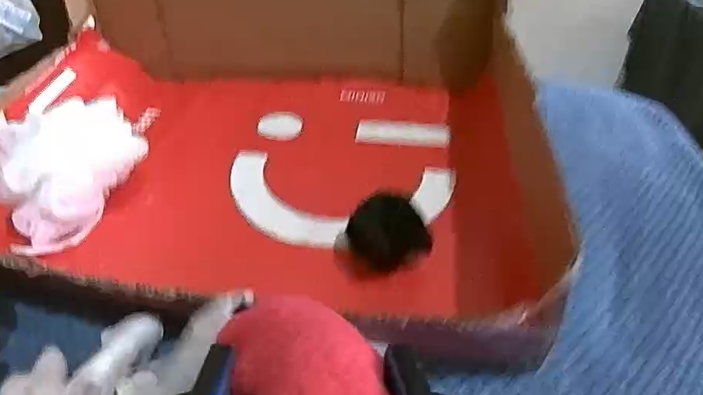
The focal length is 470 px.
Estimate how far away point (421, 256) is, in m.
0.23
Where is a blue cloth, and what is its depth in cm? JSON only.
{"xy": [679, 368], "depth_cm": 16.1}
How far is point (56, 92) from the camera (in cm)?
34.0
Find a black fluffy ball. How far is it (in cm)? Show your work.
Pixel: (386, 230)
Edges: (368, 198), (402, 265)
Size in the image = √((402 - 368)² + (265 - 198)²) = 75 px
Actual size ≈ 3.3 cm
Distance from the camera = focal length · actual size / size in the image = 470 · 3.3 / 75 = 20.7 cm
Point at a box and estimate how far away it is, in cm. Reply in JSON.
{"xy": [365, 33], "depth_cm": 34.2}
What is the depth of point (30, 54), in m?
1.24
